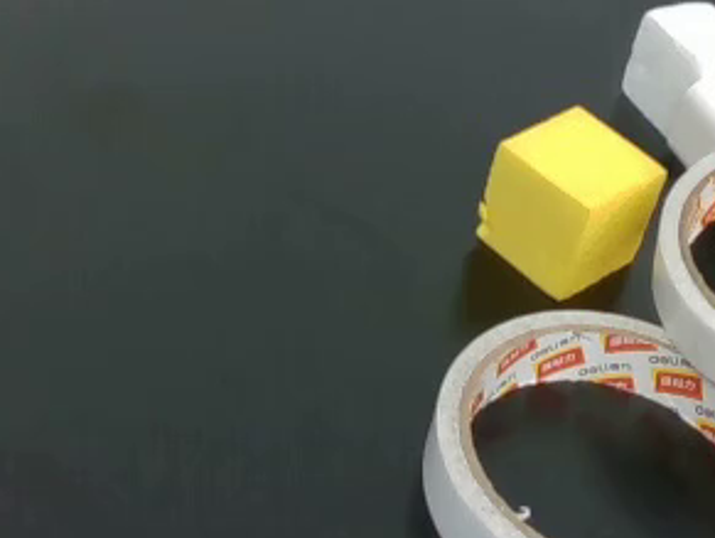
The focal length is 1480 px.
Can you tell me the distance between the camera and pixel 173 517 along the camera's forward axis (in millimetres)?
343

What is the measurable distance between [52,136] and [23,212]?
37 millimetres

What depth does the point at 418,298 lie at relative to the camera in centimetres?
41.4

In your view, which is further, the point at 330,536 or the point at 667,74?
the point at 667,74

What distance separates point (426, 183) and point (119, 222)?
9.6 cm

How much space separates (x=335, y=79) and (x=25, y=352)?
161mm

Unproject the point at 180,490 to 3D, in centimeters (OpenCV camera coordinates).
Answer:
(-4.1, 5.2, 35.0)

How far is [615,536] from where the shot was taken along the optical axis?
0.360 m

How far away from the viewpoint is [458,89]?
0.498 metres

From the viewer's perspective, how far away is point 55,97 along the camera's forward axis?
18.05 inches

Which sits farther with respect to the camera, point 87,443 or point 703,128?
point 703,128

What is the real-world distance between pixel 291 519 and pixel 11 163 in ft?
0.484

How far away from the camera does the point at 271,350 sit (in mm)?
390

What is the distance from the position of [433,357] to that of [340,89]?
12.5cm

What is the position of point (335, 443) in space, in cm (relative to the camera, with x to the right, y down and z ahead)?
(-0.5, 4.3, 36.8)

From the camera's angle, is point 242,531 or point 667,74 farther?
point 667,74

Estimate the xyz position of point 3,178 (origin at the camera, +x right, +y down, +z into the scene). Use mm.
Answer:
(-100, -26, 425)

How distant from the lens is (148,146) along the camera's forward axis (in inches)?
17.63

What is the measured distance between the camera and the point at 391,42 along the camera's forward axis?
20.19 inches

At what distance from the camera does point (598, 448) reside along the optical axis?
0.381 meters

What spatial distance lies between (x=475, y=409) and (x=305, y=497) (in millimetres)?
52
